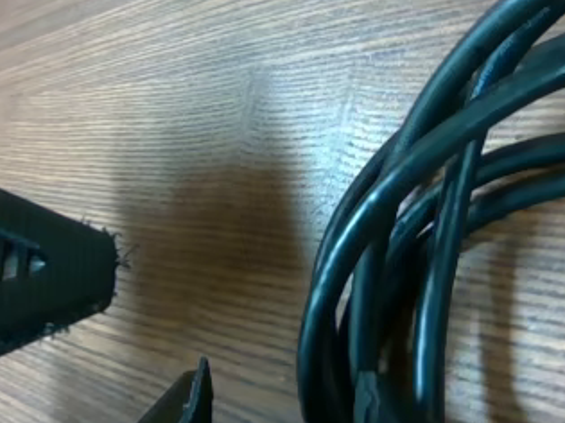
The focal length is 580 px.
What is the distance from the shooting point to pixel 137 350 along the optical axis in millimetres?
170

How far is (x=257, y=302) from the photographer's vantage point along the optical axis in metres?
0.147

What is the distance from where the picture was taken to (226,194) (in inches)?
6.59

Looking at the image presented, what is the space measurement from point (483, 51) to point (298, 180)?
65 mm

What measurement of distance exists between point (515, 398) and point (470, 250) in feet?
0.095

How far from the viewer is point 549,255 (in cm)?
10.7

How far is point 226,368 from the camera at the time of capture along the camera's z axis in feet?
0.483

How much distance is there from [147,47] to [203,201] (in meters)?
0.082

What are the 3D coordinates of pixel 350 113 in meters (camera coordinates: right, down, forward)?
(0.018, -0.025, 0.148)

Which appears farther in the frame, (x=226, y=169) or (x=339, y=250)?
(x=226, y=169)

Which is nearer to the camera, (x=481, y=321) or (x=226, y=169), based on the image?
(x=481, y=321)

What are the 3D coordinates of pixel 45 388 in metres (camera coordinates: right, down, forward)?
(-0.077, 0.057, 0.192)

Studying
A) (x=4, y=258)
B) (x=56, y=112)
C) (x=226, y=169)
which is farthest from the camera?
(x=56, y=112)

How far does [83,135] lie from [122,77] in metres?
0.028

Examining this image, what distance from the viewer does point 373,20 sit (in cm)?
15.3

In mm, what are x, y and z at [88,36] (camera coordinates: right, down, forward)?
(-85, -78, 255)

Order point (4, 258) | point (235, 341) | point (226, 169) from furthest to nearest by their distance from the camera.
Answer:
point (226, 169) → point (235, 341) → point (4, 258)

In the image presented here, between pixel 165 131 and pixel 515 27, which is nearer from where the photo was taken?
pixel 515 27

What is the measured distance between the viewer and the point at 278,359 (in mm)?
138

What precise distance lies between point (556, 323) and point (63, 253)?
0.098 metres

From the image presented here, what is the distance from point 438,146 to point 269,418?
2.98 inches

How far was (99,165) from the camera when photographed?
0.215m

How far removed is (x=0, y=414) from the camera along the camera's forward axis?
203mm
